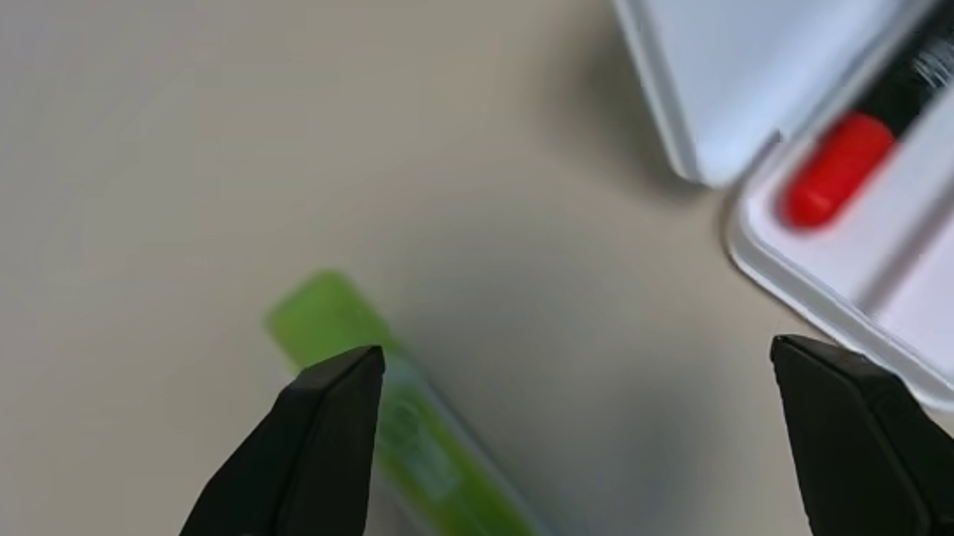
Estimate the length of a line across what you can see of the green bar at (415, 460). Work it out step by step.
True size ≈ 2.4 cm
Opposite edges: (388, 482), (462, 425)
Apparent size = √((462 - 388)² + (482 - 425)²) = 93 px
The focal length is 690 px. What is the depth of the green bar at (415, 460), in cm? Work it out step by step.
Depth = focal length · true size / apparent size = 690 · 2.4 / 93 = 17.8 cm
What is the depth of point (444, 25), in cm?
21.6
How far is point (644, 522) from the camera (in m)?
0.177
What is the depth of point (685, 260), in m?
0.194
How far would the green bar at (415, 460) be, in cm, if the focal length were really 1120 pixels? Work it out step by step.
Depth = focal length · true size / apparent size = 1120 · 2.4 / 93 = 28.9 cm
